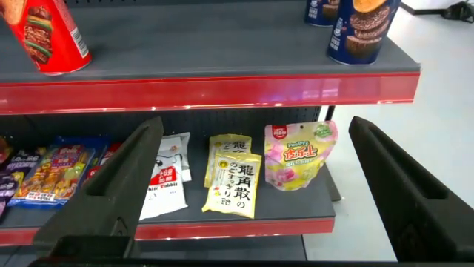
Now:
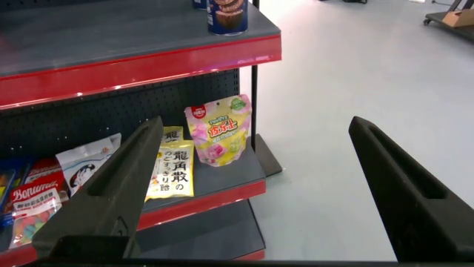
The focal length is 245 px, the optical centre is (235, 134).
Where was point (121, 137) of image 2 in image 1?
[189, 137]
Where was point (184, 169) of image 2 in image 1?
[248, 186]
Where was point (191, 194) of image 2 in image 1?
[251, 215]
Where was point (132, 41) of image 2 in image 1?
[241, 57]
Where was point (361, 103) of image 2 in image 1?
[448, 141]
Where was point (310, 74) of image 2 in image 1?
hidden
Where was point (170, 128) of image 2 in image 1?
[238, 137]
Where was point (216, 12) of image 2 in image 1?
[347, 37]
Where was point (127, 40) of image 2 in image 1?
[235, 54]
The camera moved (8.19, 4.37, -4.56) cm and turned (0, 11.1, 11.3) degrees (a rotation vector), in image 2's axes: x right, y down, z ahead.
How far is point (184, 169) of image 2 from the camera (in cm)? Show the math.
Match in image 1: (248, 186)
Lens distortion: small
Corrected for the turn = (248, 186) rotated by (0, -11.1, -11.3) degrees = (211, 187)
Parallax in x = 211 - 184 = 27 px
Pixels from centre = 211 - 235 = -24 px
Depth = (focal length × move right - pixels from centre × move ahead) / parallax = (245 × 8.19 - (-24) × (-4.56)) / 27 = (2006.55 - 109.44) / 27 = 1897.11 / 27 = 70.3 cm
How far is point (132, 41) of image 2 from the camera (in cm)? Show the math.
Match in image 1: (241, 57)
Lens distortion: small
Corrected for the turn = (241, 57) rotated by (0, -11.1, -11.3) degrees = (178, 61)
Parallax in x = 178 - 132 = 46 px
Pixels from centre = 178 - 235 = -57 px
Depth = (focal length × move right - pixels from centre × move ahead) / parallax = (245 × 8.19 - (-57) × (-4.56)) / 46 = (2006.55 - 259.92) / 46 = 1746.63 / 46 = 38.0 cm
